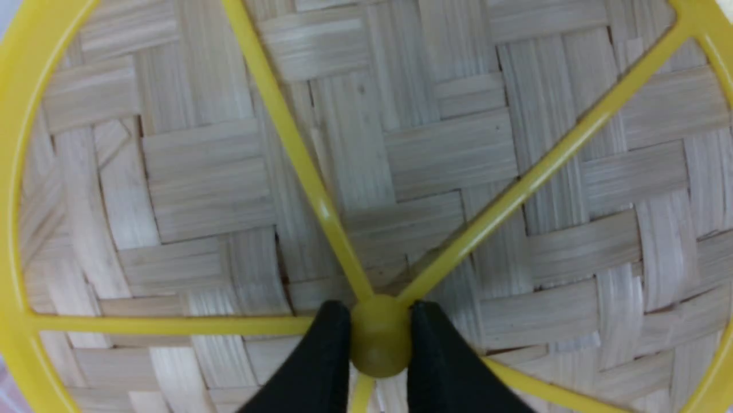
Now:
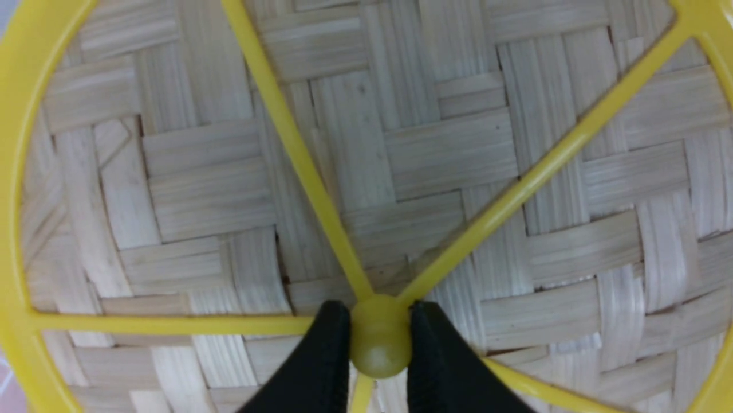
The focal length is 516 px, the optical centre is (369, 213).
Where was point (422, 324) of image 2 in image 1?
on the gripper
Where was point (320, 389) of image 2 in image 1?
on the gripper
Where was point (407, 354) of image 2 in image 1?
on the gripper
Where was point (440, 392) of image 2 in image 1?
on the gripper
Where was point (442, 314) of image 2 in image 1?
on the gripper
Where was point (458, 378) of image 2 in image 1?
on the gripper
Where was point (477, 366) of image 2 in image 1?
on the gripper
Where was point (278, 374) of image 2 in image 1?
on the gripper
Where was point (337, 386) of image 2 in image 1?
on the gripper
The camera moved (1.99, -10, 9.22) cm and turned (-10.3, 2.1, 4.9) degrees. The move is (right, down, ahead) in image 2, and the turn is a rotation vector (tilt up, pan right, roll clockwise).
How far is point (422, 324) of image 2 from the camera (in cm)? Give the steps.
In image 1: it moves with the camera, so can't triangulate
Depth ≈ 10.3 cm
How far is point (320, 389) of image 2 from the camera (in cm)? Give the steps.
In image 1: it moves with the camera, so can't triangulate
Depth ≈ 8.0 cm
